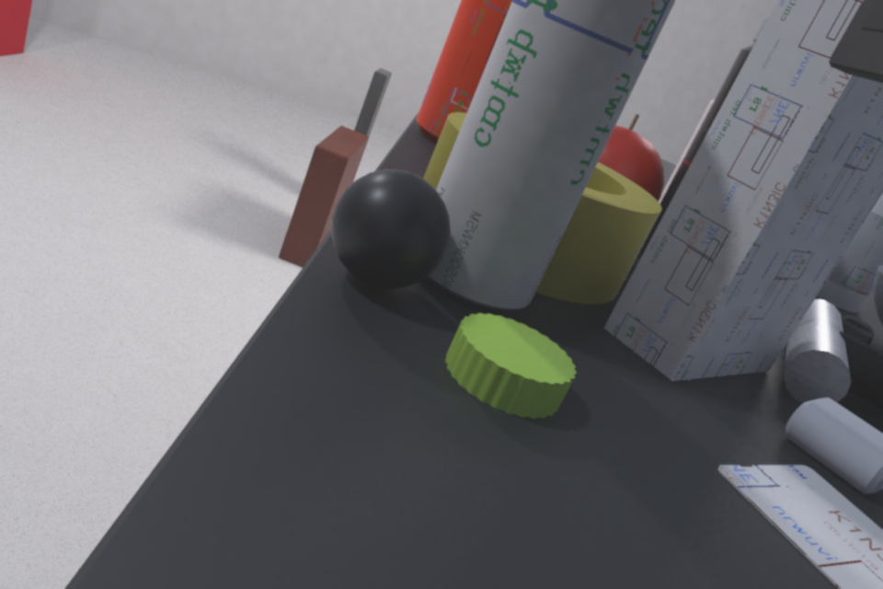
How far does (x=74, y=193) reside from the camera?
1.86 m

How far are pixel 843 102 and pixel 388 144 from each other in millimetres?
3341

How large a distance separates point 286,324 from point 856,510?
20.5cm

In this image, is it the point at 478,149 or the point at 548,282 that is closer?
the point at 478,149

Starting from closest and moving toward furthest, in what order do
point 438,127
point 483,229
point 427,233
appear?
point 427,233
point 483,229
point 438,127

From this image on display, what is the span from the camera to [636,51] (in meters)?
0.27

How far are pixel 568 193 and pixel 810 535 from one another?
0.453 feet

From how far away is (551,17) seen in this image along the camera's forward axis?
25.9 cm

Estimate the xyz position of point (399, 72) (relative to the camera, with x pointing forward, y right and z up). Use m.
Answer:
(3.738, -0.202, 1.072)

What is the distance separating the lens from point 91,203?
72.65 inches

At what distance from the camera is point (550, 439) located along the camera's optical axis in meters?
0.23

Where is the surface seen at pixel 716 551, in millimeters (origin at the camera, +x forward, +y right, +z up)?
(213, 75, -71)

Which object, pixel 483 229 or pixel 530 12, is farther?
pixel 483 229

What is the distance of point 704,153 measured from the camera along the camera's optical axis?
0.30 meters

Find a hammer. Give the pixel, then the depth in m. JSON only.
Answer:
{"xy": [828, 362], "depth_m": 0.342}

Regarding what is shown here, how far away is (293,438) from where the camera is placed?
18.6cm

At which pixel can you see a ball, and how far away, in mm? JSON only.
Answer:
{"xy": [390, 228], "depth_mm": 258}

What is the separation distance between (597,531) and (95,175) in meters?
2.06

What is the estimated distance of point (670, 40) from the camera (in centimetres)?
416.6
